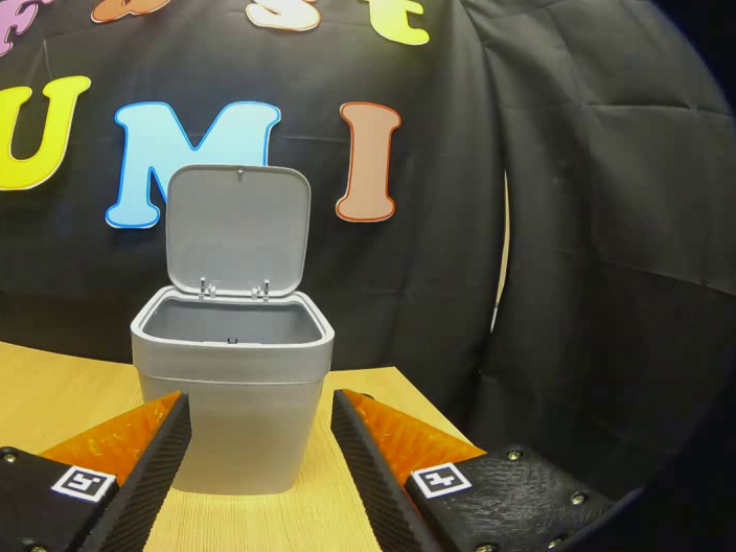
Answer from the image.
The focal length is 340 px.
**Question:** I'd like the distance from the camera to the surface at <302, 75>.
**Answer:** 0.582 meters

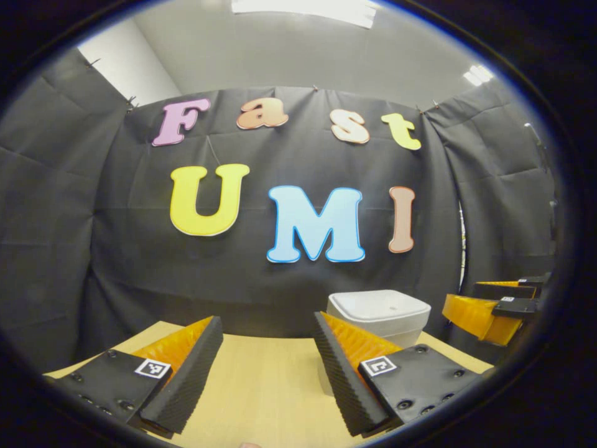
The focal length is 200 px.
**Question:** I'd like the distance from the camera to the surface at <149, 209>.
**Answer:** 0.691 meters

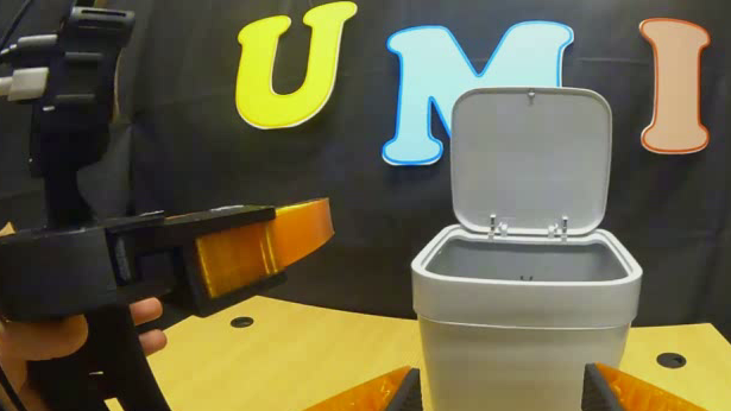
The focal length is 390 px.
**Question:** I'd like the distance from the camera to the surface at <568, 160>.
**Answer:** 0.382 meters

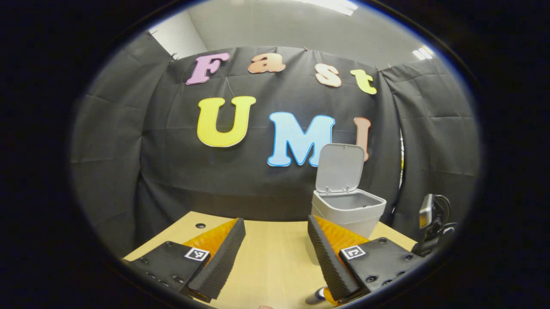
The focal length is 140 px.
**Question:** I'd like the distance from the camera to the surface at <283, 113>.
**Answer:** 0.743 meters

